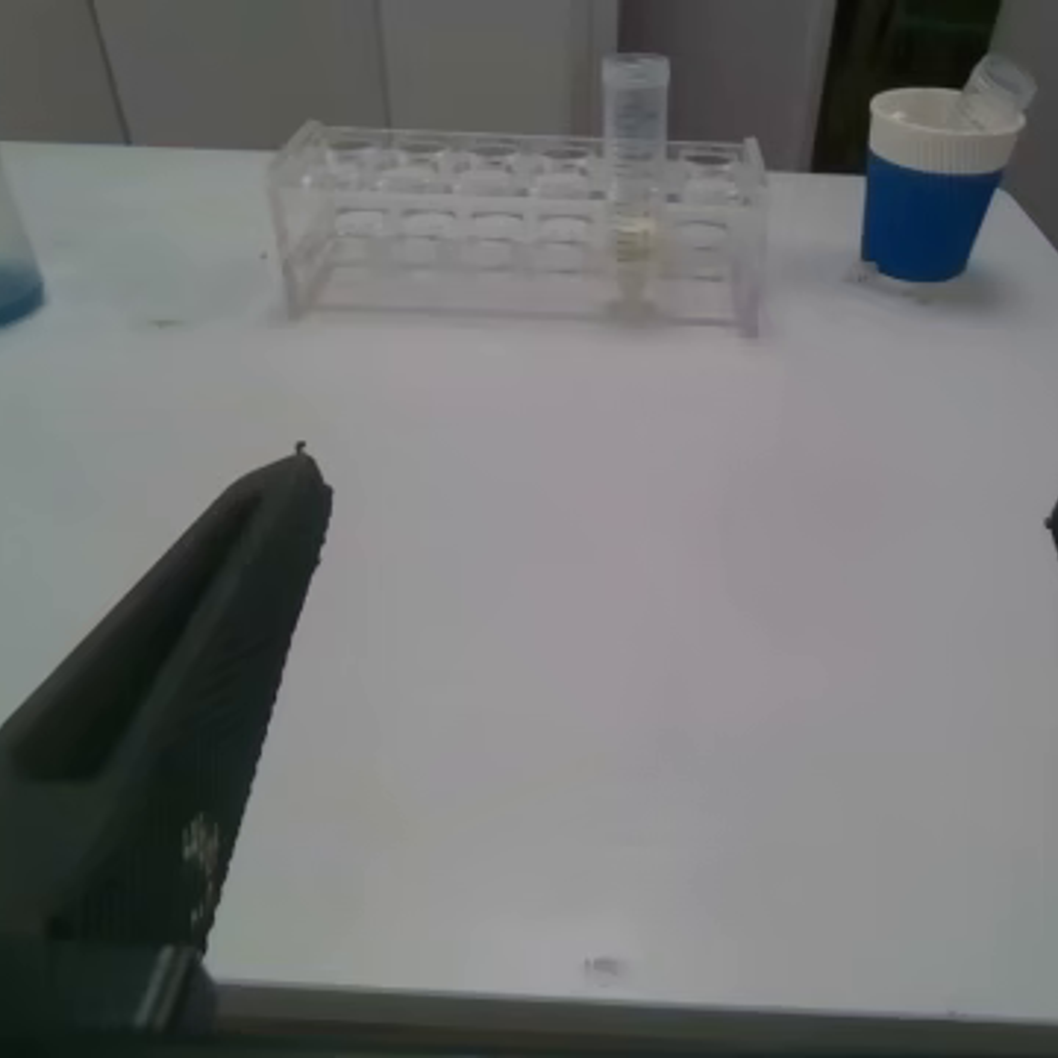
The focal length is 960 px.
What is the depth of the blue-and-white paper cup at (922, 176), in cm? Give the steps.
Physical size ≈ 10.1 cm
Edge pixels: (885, 275), (955, 91)
Apparent size = √((955 - 885)² + (275 - 91)²) = 197 px
Distance = focal length × physical size / apparent size = 960 × 10.1 / 197 = 49.2 cm
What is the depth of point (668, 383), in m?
0.444
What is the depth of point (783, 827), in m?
0.264
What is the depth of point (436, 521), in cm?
36.3
